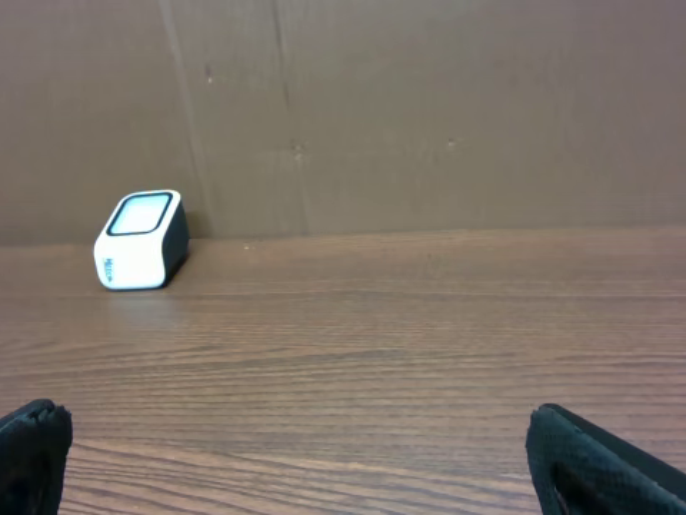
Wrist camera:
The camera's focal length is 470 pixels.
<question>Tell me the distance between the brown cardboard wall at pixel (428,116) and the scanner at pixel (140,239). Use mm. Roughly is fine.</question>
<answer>375 mm</answer>
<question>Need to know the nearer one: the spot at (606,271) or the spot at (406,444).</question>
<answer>the spot at (406,444)</answer>
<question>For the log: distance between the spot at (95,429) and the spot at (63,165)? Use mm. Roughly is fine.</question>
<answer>493 mm</answer>
